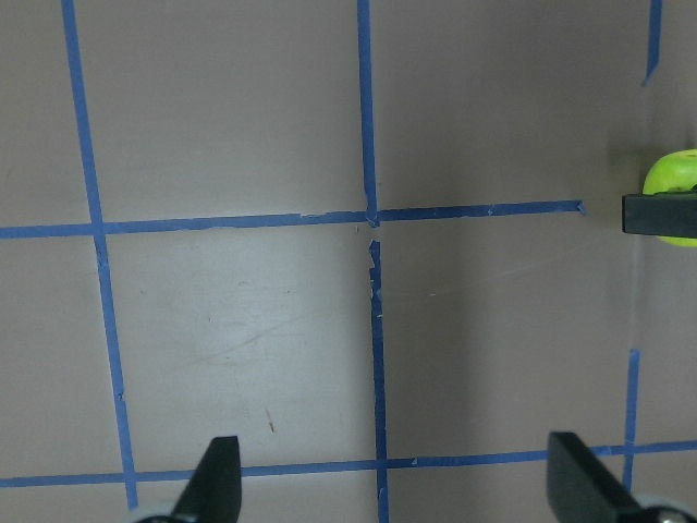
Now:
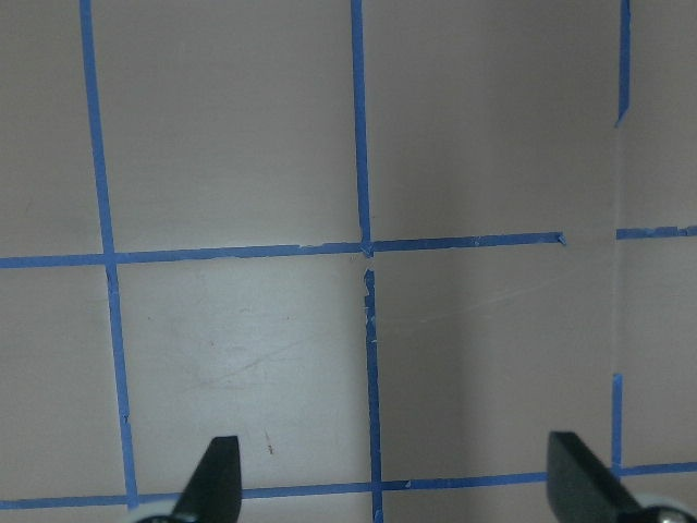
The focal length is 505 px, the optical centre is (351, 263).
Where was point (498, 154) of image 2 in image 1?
[515, 115]
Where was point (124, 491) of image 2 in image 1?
[121, 470]
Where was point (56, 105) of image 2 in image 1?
[33, 61]
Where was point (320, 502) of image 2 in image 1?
[323, 480]
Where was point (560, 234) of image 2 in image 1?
[579, 203]
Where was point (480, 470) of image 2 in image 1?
[489, 447]
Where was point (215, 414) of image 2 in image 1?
[213, 391]
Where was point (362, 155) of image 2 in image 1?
[367, 116]
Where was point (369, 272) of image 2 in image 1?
[375, 243]
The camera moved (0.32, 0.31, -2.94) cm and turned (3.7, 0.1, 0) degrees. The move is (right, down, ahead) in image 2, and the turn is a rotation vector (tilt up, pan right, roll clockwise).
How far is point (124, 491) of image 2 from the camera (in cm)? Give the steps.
Match in image 1: (121, 470)
Lens distortion: small
Without the rotation = (121, 470) rotated by (-3.7, -0.1, 0) degrees = (113, 509)
Disparity in y = 509 − 491 = 18 px
Pixels from centre = 509 − 263 = 246 px
Depth = (focal length × move down − pixels from centre × move ahead) ÷ disparity = (505 × 0.31 − 246 × (-2.94)) ÷ 18 = (156.55 − (-723.24)) ÷ 18 = 879.79 ÷ 18 = 48.9 cm
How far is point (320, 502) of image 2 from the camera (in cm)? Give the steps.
Match in image 1: (323, 480)
Lens distortion: small
Without the rotation = (323, 480) rotated by (-3.7, -0.1, 0) degrees = (321, 520)
Disparity in y = 520 − 502 = 18 px
Pixels from centre = 520 − 263 = 257 px
Depth = (focal length × move down − pixels from centre × move ahead) ÷ disparity = (505 × 0.31 − 257 × (-2.94)) ÷ 18 = (156.55 − (-755.58)) ÷ 18 = 912.13 ÷ 18 = 50.7 cm
